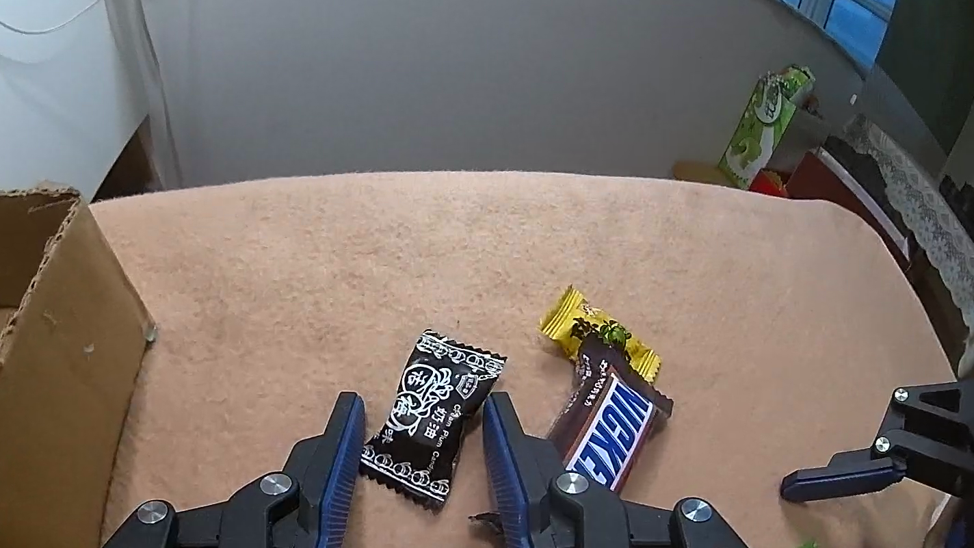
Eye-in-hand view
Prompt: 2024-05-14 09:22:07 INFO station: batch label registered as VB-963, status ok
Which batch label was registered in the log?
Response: VB-963

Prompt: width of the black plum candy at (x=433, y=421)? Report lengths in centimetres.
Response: 2.2 centimetres.

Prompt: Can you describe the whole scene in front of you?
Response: A few wrapped sweets lie on a tan surface, with a black-wrapped one between your gripper fingers and a Snickers bar and a yellow-wrapped one to the right. A brown box stands at the left, and another dark gripper reaches in from the right. Behind the surface are a plain grey backdrop and, at the upper right, a green carton among some clutter.

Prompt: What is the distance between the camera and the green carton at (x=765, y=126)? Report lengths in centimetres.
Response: 58.9 centimetres.

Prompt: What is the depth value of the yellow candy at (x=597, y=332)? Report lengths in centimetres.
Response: 13.7 centimetres.

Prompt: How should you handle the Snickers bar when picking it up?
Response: Grip it gently, without crushing it.

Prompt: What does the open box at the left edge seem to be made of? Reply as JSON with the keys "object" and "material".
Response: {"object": "open box", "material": "corrugated cardboard"}

